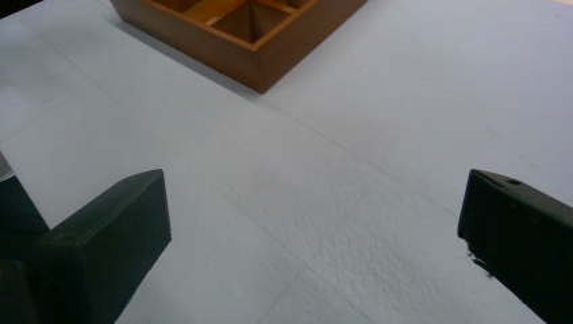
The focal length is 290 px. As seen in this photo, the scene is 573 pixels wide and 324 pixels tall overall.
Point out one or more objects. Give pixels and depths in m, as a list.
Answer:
- wooden box (243, 31): 0.307 m

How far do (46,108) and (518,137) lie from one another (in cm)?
44.4

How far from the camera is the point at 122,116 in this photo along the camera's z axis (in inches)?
11.38

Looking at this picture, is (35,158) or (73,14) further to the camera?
(73,14)

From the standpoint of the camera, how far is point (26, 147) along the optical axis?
27.9 centimetres

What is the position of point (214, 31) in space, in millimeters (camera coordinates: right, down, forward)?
(-65, -117, 264)

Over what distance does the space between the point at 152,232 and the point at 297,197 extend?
151 mm

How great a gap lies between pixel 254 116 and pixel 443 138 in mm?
162

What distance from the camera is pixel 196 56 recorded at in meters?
0.319

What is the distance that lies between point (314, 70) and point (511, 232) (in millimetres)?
252

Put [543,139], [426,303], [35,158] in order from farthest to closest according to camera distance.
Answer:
[35,158], [543,139], [426,303]

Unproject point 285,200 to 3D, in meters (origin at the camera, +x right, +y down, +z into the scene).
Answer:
(0.000, 0.029, 0.222)

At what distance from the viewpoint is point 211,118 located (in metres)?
0.276

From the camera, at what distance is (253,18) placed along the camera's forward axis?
0.992 feet

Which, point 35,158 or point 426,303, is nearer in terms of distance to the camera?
point 426,303

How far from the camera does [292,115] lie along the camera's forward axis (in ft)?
0.876

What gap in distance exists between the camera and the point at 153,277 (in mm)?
200

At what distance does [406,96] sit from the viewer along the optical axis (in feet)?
0.876
